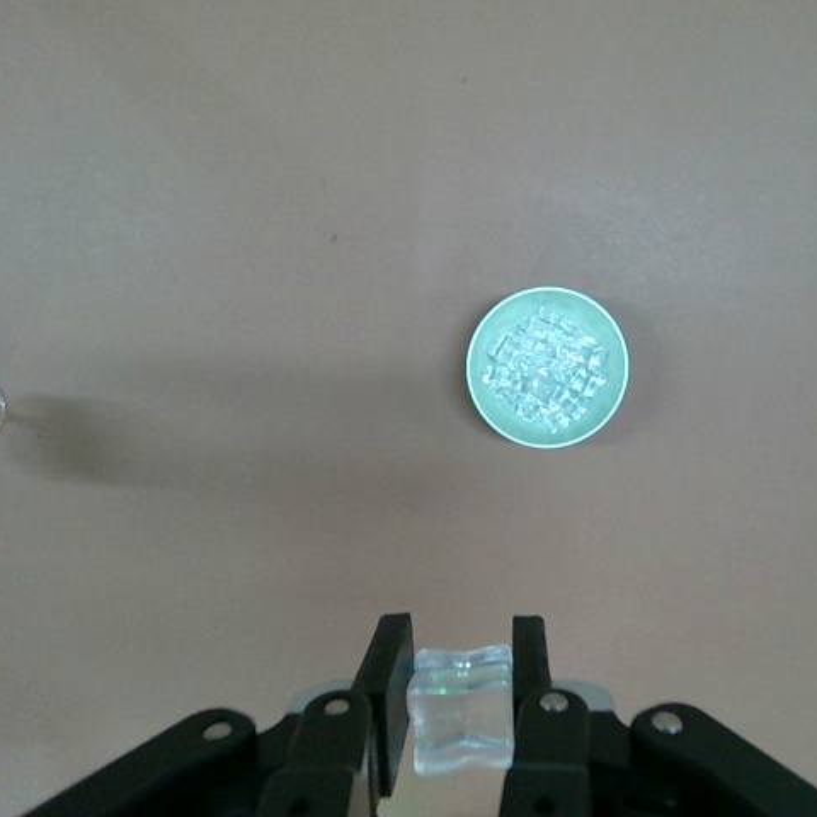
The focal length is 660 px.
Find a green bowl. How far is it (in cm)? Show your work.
Position in the image: (482, 400)
Opposite edges: (467, 367), (628, 367)
Apparent size = 628 − 467 = 161 px
Actual size ≈ 13.9 cm
Distance = focal length × actual size / apparent size = 660 × 13.9 / 161 = 57.0 cm
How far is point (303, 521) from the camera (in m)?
0.63
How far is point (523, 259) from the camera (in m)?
0.59
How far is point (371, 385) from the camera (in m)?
0.61
